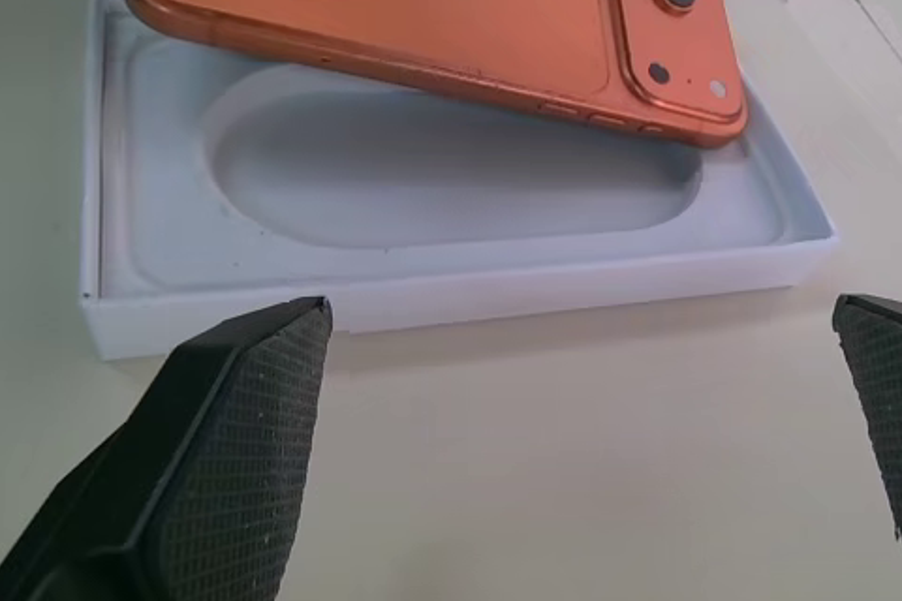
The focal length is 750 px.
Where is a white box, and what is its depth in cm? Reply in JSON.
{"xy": [248, 183], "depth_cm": 17.6}
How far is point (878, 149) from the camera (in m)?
0.27
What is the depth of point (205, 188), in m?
0.17
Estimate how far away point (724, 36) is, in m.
0.23
